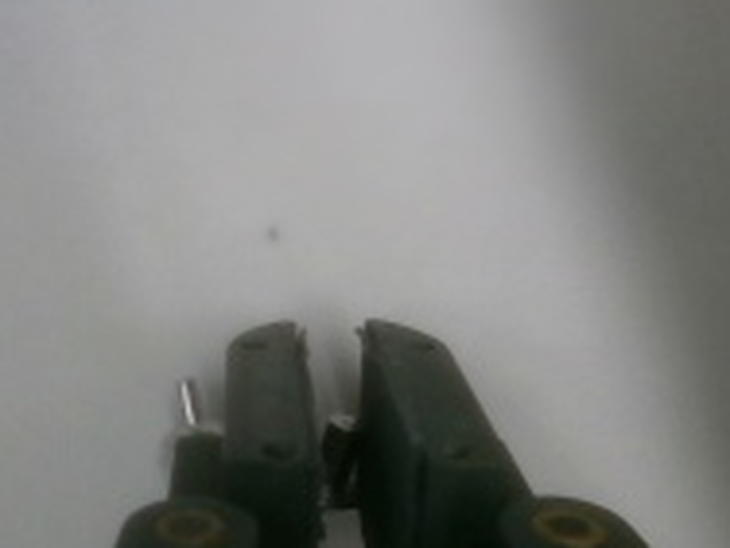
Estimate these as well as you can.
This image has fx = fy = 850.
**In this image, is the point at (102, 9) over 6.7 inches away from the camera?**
No.

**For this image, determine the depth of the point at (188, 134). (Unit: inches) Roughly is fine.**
5

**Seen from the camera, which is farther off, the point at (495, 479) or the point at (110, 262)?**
point at (110, 262)

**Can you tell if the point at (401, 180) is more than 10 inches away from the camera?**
No.

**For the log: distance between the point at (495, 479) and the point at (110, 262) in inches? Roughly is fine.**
3

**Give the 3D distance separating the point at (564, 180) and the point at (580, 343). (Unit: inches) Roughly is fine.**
1

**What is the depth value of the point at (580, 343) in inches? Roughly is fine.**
5

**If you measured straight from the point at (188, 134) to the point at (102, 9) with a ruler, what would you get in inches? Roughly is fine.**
1

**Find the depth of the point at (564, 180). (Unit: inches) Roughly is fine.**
5

